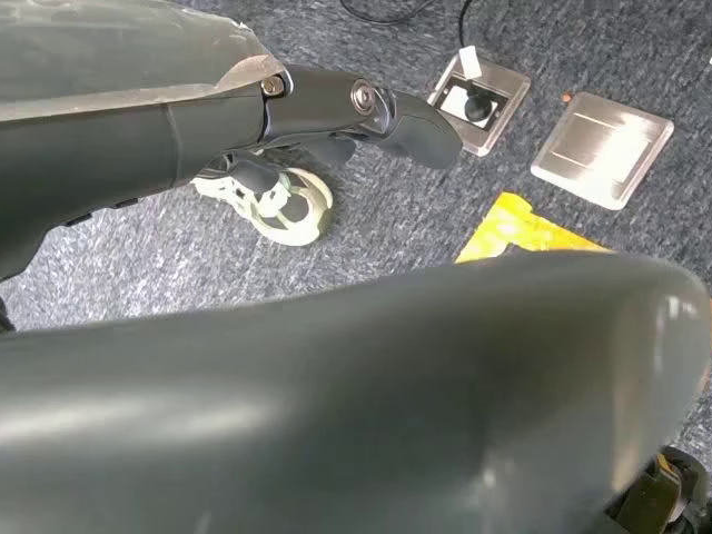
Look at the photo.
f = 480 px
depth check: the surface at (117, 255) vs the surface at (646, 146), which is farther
The surface at (117, 255)
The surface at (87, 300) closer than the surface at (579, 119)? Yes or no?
No
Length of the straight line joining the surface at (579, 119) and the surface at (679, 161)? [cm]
12.2cm
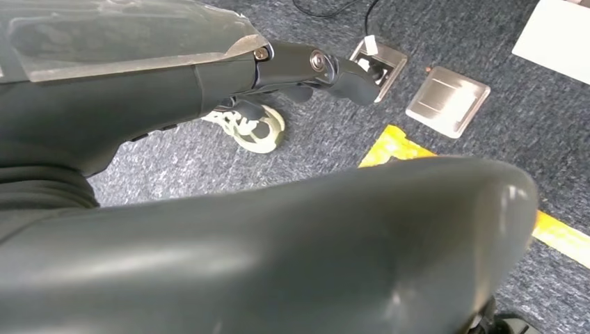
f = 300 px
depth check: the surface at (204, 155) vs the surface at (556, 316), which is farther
The surface at (204, 155)
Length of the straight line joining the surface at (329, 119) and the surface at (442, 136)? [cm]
24.3cm
